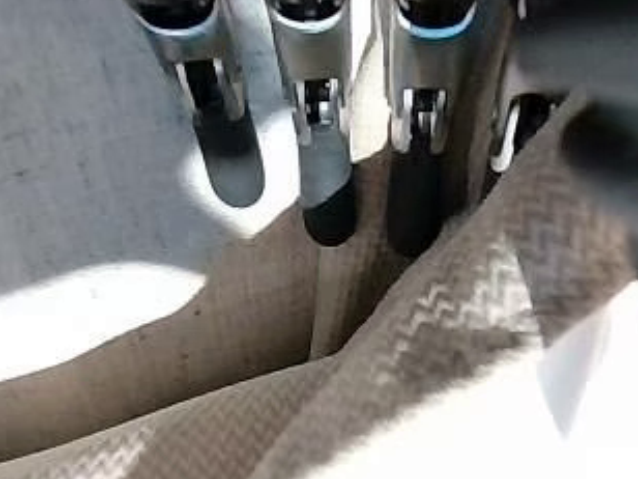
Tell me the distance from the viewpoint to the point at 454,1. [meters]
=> 0.115 m
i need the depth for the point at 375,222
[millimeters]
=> 171 mm
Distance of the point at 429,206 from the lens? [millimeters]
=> 154 mm
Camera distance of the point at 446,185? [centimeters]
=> 14.9 cm
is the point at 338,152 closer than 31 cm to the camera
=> yes
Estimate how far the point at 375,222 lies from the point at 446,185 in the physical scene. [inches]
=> 1.1 in
